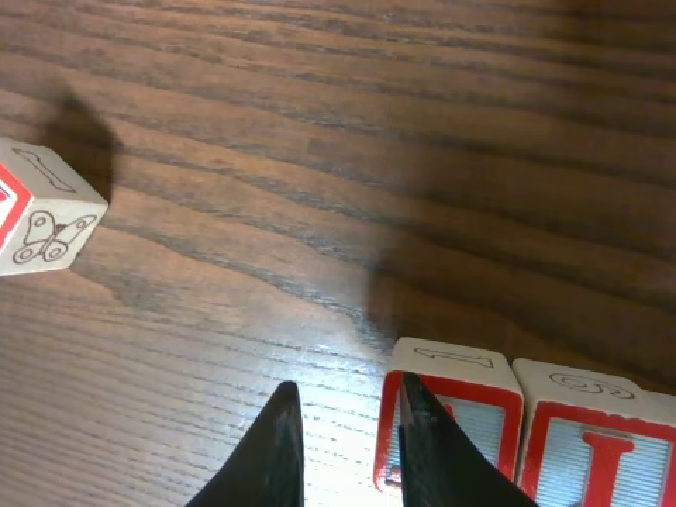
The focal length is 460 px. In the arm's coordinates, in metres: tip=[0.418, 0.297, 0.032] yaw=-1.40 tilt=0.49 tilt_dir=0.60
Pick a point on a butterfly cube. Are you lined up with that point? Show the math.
Butterfly cube: pixel (604, 451)
Going straight down, the gripper lands at: (364, 374)
Gap right in the image ≈ 0.054 m
Gap up in the image ≈ -0.005 m
Image right, in the arm's axes = (cos(yaw), sin(yaw)) = (cos(-1.40), sin(-1.40)) = (0.170, -0.985)
Image up, in the arm's axes = (-sin(yaw), cos(yaw)) = (0.985, 0.170)
Move = gap right × image right + gap up × image up = 0.054 × (0.170, -0.985) + (-0.005) × (0.985, 0.170) = (0.004, -0.054) m
New position = tip + move = (0.418, 0.297) + (0.004, -0.054) = (0.422, 0.243) m
Length of the move = √(0.004² + (-0.054)²) = 0.054 m
Lined up (within 0.02 m)? 0.054 ≥ 0.02, so no
